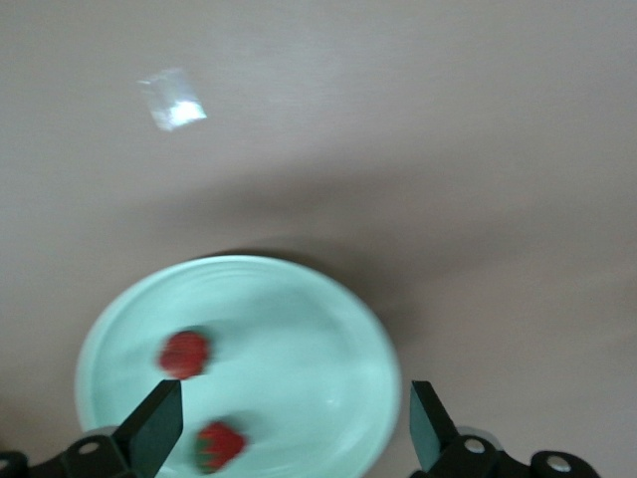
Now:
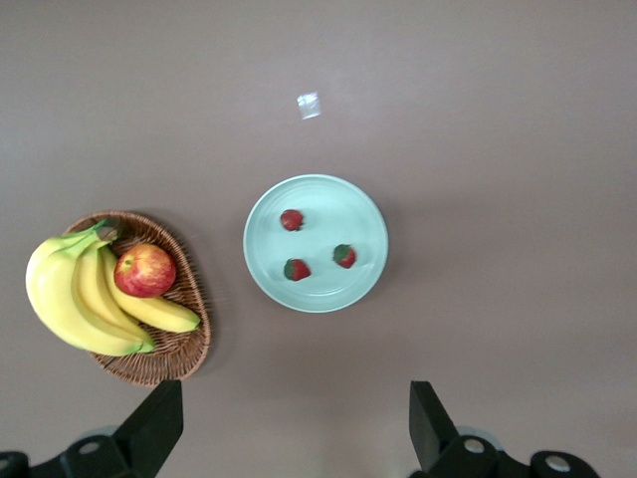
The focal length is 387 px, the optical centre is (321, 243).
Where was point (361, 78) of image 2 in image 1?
[283, 18]
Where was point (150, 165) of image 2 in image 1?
out of view
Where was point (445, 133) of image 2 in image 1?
[484, 120]
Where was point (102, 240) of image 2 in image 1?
out of view
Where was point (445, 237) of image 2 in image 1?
[504, 326]
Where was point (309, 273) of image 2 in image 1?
[243, 443]
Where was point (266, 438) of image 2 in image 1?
out of view
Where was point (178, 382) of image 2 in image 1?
on the gripper
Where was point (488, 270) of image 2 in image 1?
[589, 370]
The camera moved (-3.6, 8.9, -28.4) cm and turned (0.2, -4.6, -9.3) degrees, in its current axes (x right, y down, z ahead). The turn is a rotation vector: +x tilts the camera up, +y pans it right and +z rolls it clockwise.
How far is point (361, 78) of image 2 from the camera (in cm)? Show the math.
Same point in image 1: (283, 18)
Lens distortion: small
Without the rotation = (283, 18) rotated by (-0.2, 4.6, 9.3) degrees = (351, 19)
Disparity in y = 19 − 78 = -59 px
Pixels from centre = 19 − 243 = -224 px
Depth = (focal length × move down − pixels from centre × move ahead) ÷ disparity = (387 × 8.9 − (-224) × (-28.4)) ÷ (-59) = (3444.3 − 6361.6) ÷ (-59) = -2917.3 ÷ (-59) = 49.4 cm
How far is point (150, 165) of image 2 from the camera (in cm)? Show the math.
Same point in image 1: out of view, so can't triangulate
Depth by eye ≈ 54.0 cm
